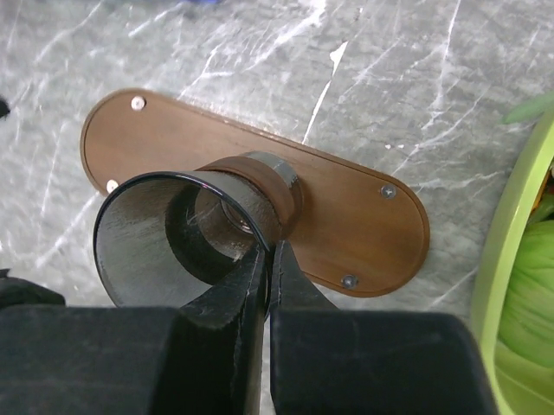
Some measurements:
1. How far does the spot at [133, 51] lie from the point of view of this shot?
about 32.0 centimetres
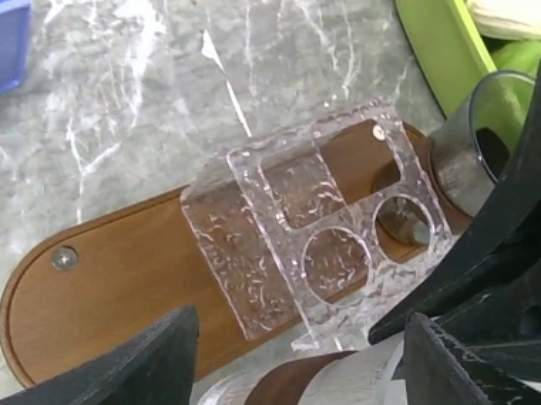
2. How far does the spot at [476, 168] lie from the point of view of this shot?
about 27.7 centimetres
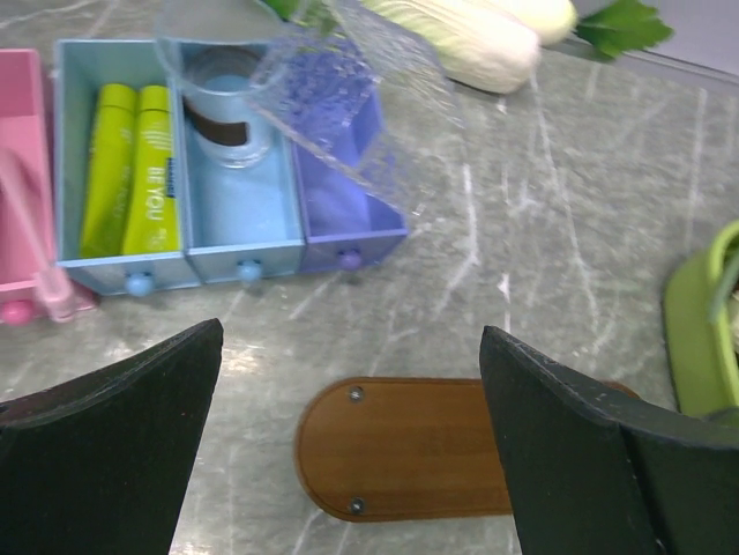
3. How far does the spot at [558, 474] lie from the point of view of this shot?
about 8.7 centimetres
